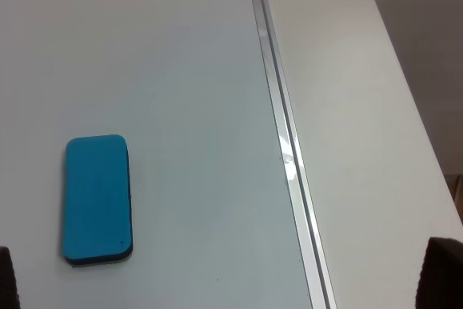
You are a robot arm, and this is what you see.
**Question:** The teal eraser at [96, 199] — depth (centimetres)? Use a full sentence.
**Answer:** Seen from the camera, the teal eraser at [96, 199] lies at a depth of 38 centimetres.

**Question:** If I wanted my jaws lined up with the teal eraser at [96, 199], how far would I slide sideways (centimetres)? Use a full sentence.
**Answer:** The lateral move that lines the hand up with the teal eraser at [96, 199] is 8 centimetres left.

